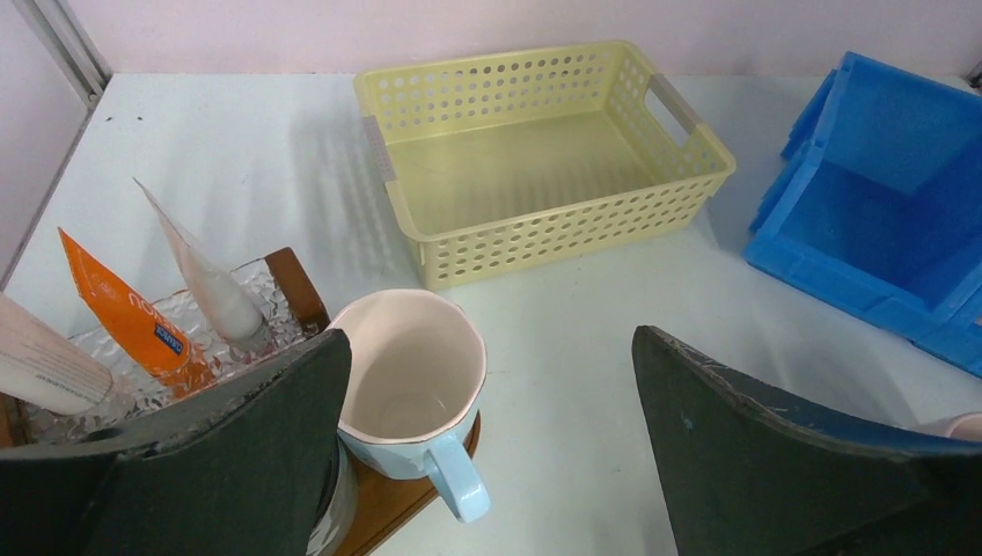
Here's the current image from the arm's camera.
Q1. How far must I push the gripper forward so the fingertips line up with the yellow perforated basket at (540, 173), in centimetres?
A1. 33.8 cm.

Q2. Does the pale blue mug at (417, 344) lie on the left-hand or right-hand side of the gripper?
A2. Left.

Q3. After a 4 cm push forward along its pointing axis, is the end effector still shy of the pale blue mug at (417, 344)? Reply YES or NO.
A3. YES.

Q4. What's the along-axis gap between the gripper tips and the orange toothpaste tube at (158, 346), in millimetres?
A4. 71 mm.

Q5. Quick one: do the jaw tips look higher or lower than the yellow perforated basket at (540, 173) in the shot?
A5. Lower.

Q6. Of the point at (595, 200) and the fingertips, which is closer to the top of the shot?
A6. The point at (595, 200).

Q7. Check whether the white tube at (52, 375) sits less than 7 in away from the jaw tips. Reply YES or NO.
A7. NO.

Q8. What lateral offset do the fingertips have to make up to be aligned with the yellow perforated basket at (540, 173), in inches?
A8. 2.0 in to the right.

